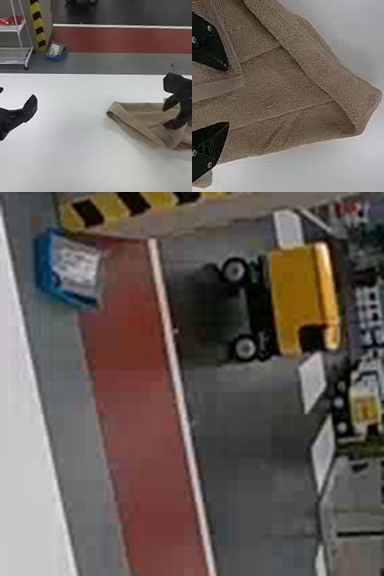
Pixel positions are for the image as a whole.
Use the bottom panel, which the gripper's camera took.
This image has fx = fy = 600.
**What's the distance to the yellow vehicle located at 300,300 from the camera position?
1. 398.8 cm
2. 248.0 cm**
1. 398.8 cm

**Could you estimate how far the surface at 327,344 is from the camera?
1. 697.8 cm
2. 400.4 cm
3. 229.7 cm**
2. 400.4 cm

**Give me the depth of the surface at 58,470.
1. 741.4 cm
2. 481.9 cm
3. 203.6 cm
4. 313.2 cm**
3. 203.6 cm

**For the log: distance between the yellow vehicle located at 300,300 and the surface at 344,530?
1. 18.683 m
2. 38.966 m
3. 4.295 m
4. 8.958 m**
3. 4.295 m

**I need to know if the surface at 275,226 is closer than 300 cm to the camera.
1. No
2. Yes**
1. No

